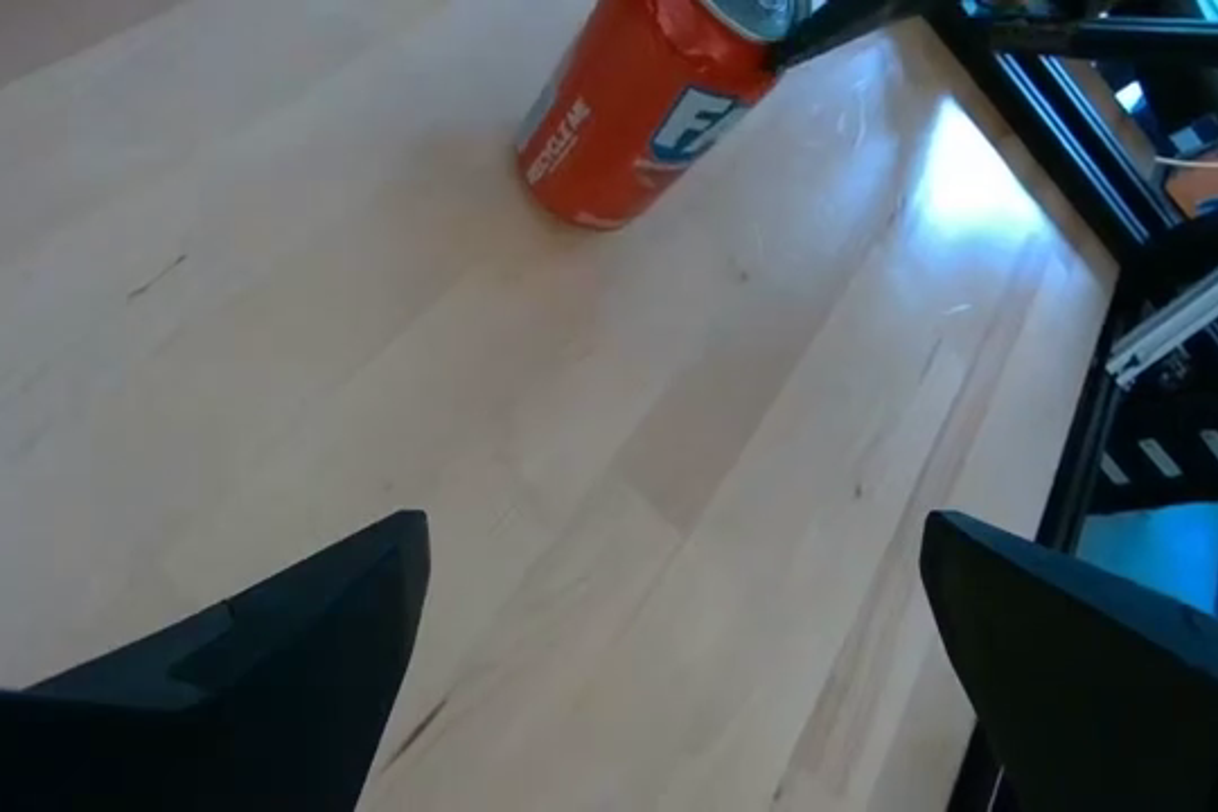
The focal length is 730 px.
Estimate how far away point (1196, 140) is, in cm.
63.0
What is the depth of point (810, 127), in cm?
42.0
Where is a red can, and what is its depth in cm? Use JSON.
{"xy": [664, 75], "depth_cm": 23.7}
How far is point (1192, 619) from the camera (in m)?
0.071
